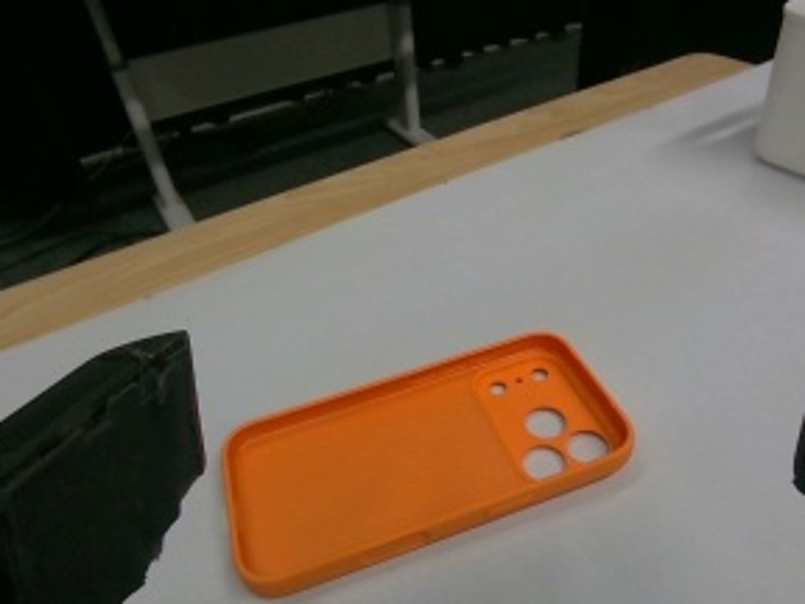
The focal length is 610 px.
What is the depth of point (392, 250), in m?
0.356
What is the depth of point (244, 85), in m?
1.615
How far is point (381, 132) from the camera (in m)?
1.992
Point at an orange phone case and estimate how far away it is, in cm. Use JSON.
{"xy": [426, 454], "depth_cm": 24.2}
